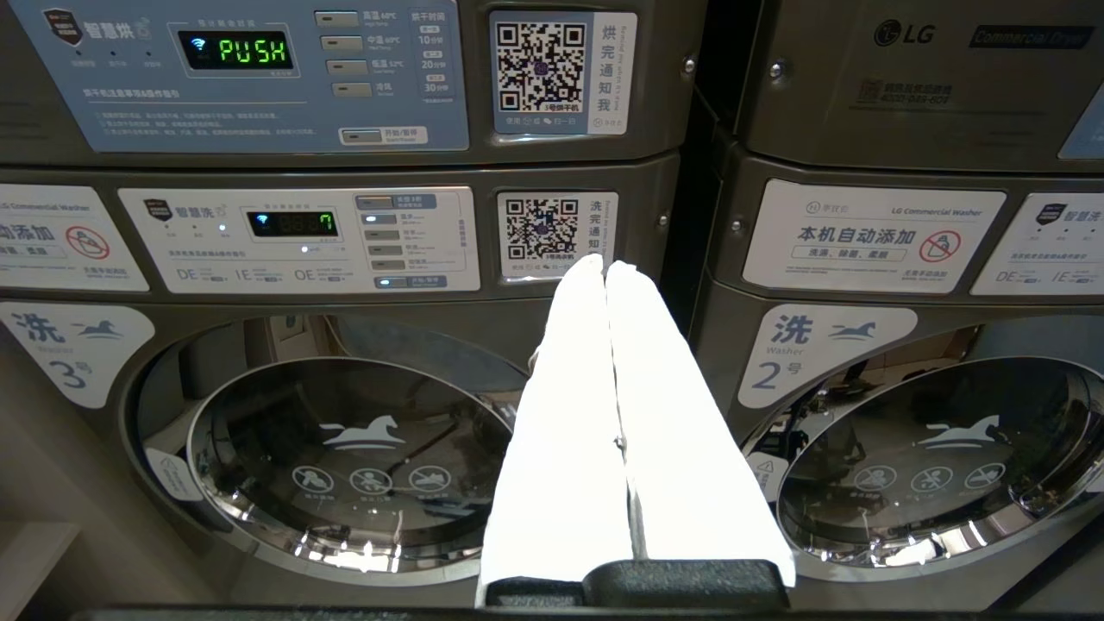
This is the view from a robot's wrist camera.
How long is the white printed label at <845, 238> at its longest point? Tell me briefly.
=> Estimated 19.2cm.
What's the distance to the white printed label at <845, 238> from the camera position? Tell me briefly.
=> The camera is 49.0cm from the white printed label at <845, 238>.
